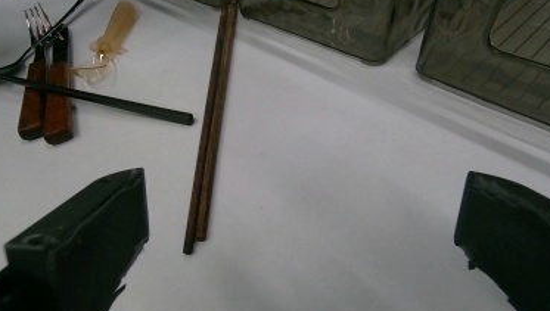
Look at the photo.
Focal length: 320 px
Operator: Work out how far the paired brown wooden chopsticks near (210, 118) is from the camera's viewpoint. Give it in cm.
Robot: 20.1 cm.
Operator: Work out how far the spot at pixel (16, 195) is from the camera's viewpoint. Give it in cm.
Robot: 18.2 cm.
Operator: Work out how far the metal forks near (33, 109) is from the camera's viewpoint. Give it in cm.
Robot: 22.2 cm.
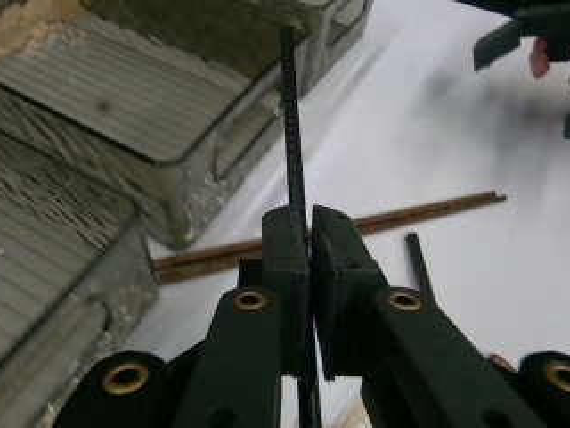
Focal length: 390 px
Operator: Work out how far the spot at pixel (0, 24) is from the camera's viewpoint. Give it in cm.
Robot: 31.1 cm.
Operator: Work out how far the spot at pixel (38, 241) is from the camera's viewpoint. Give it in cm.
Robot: 21.8 cm.
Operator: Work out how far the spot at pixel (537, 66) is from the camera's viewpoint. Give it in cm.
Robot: 31.1 cm.
